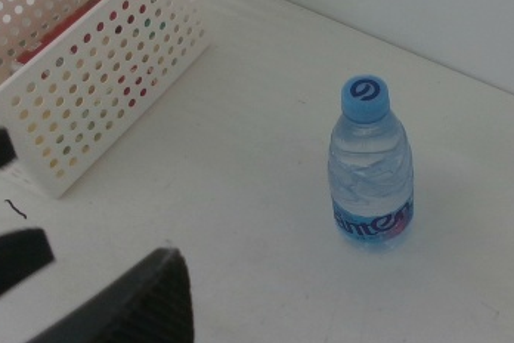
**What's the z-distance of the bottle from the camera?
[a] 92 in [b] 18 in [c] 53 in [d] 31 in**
b

